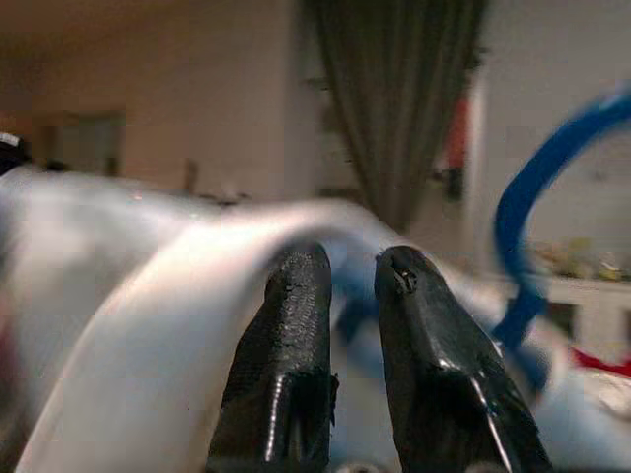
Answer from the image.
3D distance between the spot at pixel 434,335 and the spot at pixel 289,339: 0.023 meters.
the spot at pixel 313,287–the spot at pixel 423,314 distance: 0.020 meters.
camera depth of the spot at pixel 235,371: 0.063 meters.
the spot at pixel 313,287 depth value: 0.075 meters.
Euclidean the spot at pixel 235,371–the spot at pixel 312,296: 0.019 meters.
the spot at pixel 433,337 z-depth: 0.063 meters.
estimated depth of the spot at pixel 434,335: 0.063 meters.
